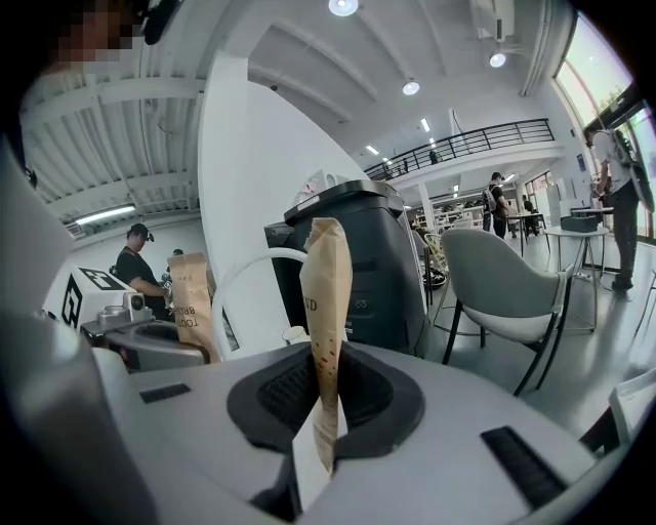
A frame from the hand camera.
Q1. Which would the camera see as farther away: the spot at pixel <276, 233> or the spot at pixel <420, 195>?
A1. spot at pixel <420, 195>

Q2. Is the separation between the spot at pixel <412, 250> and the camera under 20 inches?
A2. nope

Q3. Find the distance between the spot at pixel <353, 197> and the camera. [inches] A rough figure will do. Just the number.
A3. 22

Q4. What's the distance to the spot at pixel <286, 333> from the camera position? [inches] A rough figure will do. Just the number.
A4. 19

